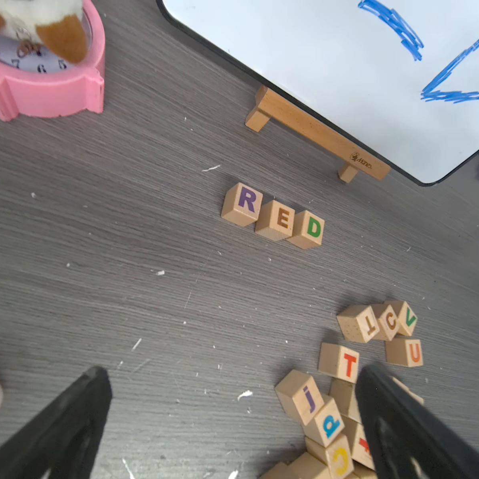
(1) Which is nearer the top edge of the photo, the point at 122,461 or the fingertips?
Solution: the fingertips
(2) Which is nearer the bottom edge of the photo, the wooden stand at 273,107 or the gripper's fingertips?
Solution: the gripper's fingertips
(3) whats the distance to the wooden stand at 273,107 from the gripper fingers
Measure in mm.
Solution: 256
